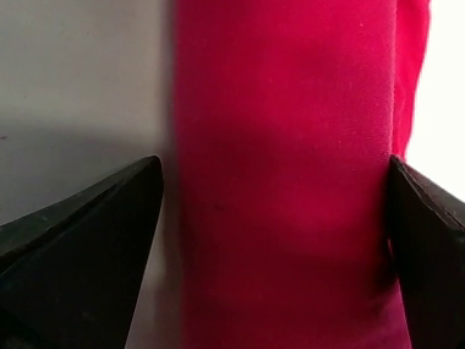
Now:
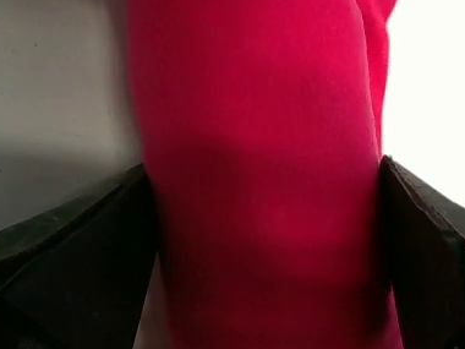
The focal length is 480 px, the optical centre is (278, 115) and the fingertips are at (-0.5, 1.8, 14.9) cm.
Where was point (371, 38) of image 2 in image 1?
[412, 13]
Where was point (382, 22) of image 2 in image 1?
out of view
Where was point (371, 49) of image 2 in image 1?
[411, 25]
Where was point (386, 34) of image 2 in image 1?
[427, 12]
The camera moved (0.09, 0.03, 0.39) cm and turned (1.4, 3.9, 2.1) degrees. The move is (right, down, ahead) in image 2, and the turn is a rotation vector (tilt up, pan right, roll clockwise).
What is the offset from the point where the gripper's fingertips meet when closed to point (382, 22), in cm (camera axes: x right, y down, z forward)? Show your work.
In image 1: out of view, so can't triangulate
Depth by eye ~ 19.8 cm
Right of the camera = (x - centre x) * depth / focal length = (382 - 278) * 19.8 / 480 = 4.3 cm
Down from the camera = (y - centre y) * depth / focal length = (22 - 115) * 19.8 / 480 = -3.8 cm
Offset = (right, down, depth) - fingertips = (4.3, -3.8, 19.8) - (-0.5, 1.8, 14.9) = (4.8, -5.6, 4.9) cm
Between the fingers? no
